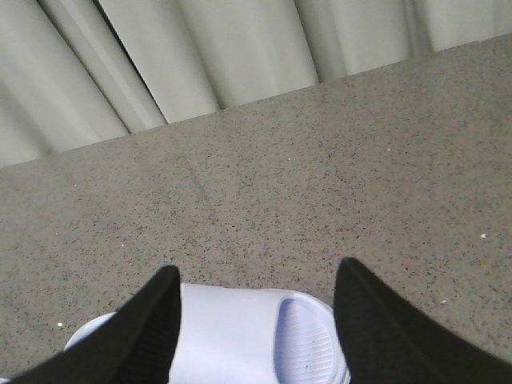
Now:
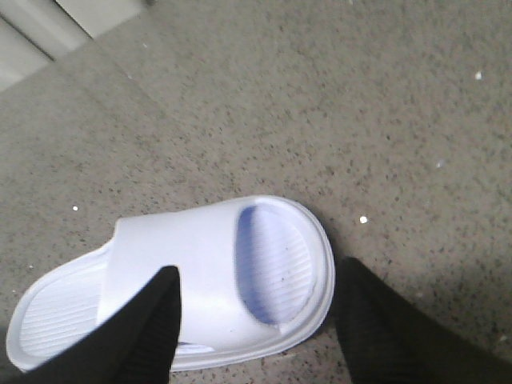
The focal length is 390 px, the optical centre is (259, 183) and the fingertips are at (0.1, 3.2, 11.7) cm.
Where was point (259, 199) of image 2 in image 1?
[297, 294]
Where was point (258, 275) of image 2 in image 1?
[285, 359]
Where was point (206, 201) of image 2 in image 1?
[247, 285]
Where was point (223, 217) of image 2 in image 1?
[268, 302]
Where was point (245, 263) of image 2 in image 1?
[278, 346]
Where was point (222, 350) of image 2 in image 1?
out of view
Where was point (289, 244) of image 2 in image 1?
[316, 338]
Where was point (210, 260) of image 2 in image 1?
[253, 335]
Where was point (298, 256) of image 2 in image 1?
[322, 349]
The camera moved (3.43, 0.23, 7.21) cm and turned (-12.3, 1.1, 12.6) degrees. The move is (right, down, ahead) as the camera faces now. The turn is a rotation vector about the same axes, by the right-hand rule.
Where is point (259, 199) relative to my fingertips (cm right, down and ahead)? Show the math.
In image 1: (297, 294)
Lens distortion: small
Without the rotation = (297, 294) rotated by (12.3, -1.1, -12.6) degrees = (302, 198)
Parallax in x = 302 - 259 = 43 px
Pixels from centre = 302 - 259 = 43 px
Depth = (focal length · move right - pixels from centre · move ahead) / parallax = (390 · 3.43 - 43 · 7.21) / 43 = (1337.7 - 310.03) / 43 = 1027.67 / 43 = 23.9 cm
Right of the camera = (x - centre x) · depth / focal length = (259 - 259) · 23.9 / 390 = 0.0 cm
Down from the camera = (y - centre y) · depth / focal length = (199 - 183) · 23.9 / 390 = 1.0 cm
From the fingertips = (right, down, depth) - fingertips = (0.0, 1.0, 23.9) - (0.1, 3.2, 11.7) = (-0.1, -2.2, 12.2) cm
If I closed now, would that point be between the fingertips? no
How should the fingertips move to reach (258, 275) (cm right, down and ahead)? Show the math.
In image 1: (285, 359)
Lens distortion: small
Without the rotation = (285, 359) rotated by (12.3, -1.1, -12.6) degrees = (302, 258)
Parallax in x = 302 - 258 = 44 px
Pixels from centre = 302 - 259 = 43 px
Depth = (focal length · move right - pixels from centre · move ahead) / parallax = (390 · 3.43 - 43 · 7.21) / 44 = (1337.7 - 310.03) / 44 = 1027.67 / 44 = 23.4 cm
Right of the camera = (x - centre x) · depth / focal length = (258 - 259) · 23.4 / 390 = -0.1 cm
Down from the camera = (y - centre y) · depth / focal length = (275 - 183) · 23.4 / 390 = 5.5 cm
From the fingertips = (right, down, depth) - fingertips = (-0.1, 5.5, 23.4) - (0.1, 3.2, 11.7) = (-0.2, 2.3, 11.7) cm
If I closed now, would that point be between the fingertips? no
